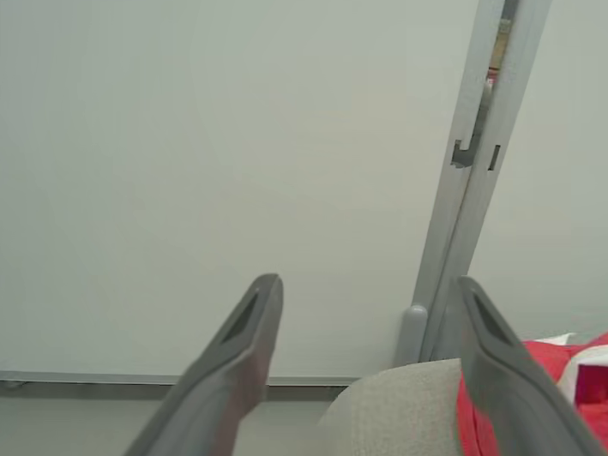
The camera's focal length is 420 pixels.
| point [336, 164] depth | 55 centimeters. |
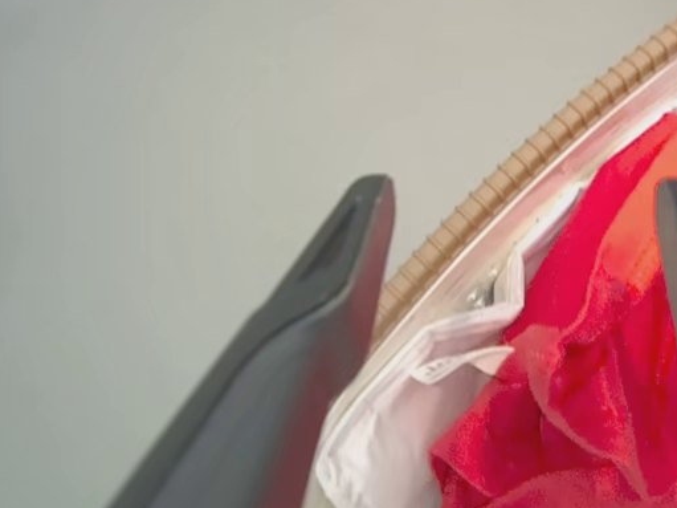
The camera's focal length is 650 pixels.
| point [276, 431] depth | 7 centimeters. |
